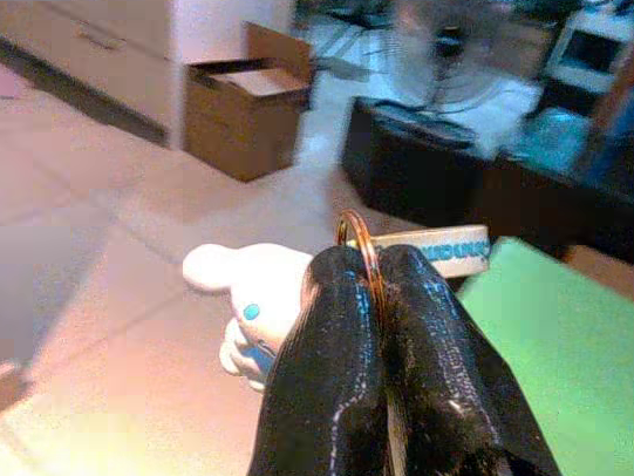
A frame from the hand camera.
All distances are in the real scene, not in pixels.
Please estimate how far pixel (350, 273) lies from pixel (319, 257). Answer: 1 centimeter
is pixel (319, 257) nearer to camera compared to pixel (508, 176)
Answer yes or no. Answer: yes
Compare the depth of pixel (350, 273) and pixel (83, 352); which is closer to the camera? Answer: pixel (350, 273)
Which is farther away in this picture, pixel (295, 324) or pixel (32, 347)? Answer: pixel (32, 347)
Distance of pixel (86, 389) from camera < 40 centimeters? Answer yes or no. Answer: no
